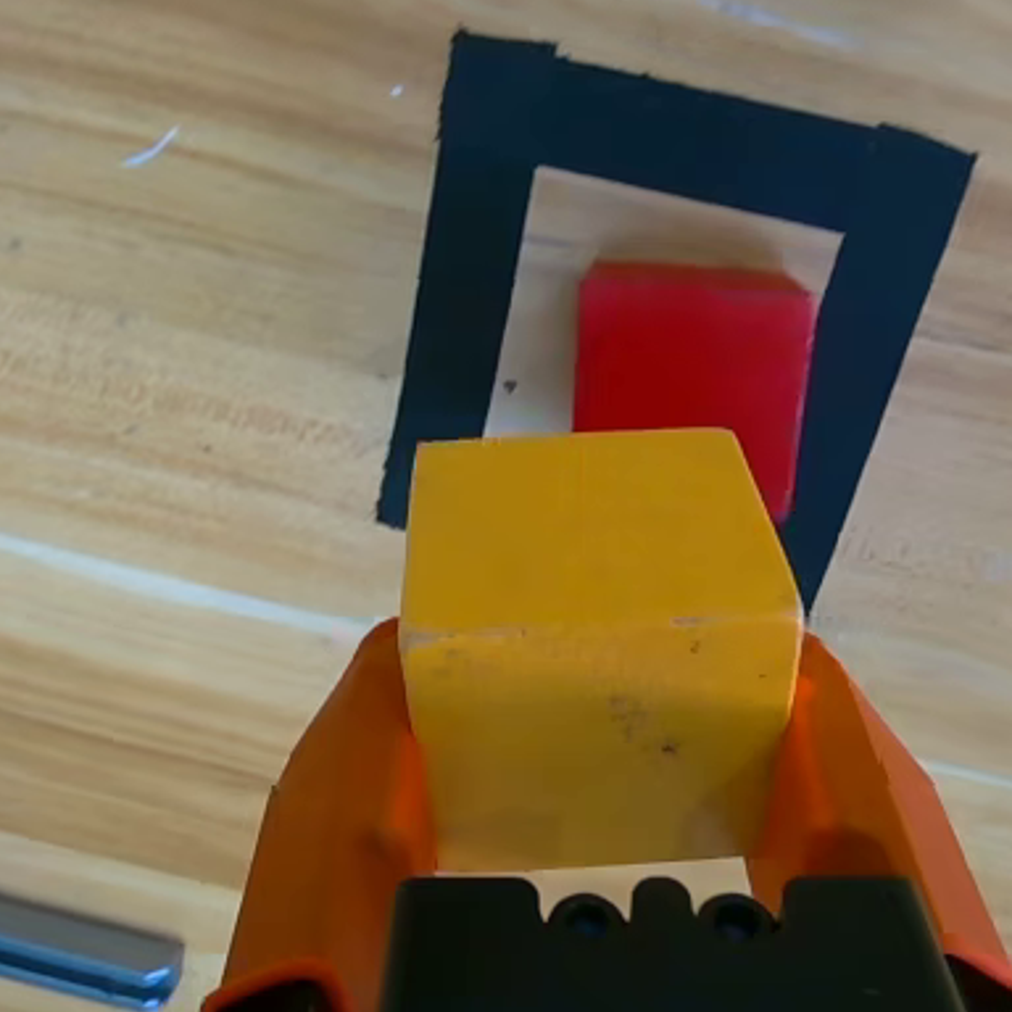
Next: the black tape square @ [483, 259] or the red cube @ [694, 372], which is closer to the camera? the red cube
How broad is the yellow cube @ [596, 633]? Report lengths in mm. 44 mm
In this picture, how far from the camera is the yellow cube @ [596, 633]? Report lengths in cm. 11.2 cm
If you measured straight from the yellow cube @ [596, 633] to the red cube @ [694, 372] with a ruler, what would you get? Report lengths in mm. 79 mm
